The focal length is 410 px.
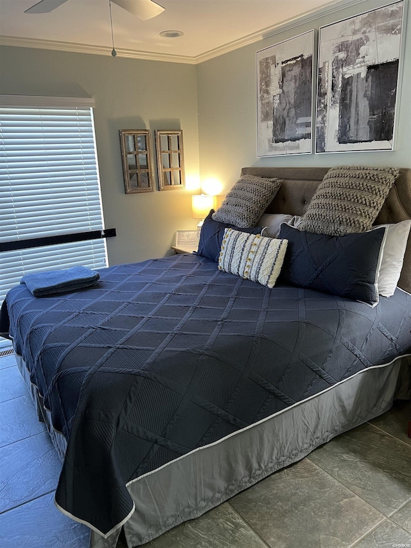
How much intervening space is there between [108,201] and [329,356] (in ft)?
8.92

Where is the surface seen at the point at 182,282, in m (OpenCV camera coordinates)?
(-0.15, 0.06, 2.76)

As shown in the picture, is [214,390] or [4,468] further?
[4,468]

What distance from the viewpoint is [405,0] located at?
7.66 feet

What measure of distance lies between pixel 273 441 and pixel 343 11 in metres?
2.72

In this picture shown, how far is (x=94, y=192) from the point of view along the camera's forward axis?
387 cm

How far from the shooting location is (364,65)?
261cm

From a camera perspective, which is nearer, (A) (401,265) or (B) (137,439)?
(B) (137,439)

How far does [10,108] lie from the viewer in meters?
3.34

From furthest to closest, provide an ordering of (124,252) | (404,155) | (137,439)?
1. (124,252)
2. (404,155)
3. (137,439)

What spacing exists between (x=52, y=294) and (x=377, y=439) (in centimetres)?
211

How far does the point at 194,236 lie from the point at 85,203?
1169mm

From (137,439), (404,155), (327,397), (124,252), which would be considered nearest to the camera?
(137,439)

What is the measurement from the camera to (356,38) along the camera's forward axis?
263 cm

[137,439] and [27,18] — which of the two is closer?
[137,439]

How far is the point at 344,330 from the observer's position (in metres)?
2.07

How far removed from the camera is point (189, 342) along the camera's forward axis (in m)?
1.87

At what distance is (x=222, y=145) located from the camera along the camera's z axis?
4082mm

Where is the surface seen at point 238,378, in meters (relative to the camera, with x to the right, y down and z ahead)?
(0.14, 0.45, 1.77)

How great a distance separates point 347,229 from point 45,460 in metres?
2.13

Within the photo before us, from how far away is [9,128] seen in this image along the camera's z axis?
338 centimetres

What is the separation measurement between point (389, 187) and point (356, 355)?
104 cm

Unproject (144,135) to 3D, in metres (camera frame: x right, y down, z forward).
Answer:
(-0.60, -1.36, 4.00)
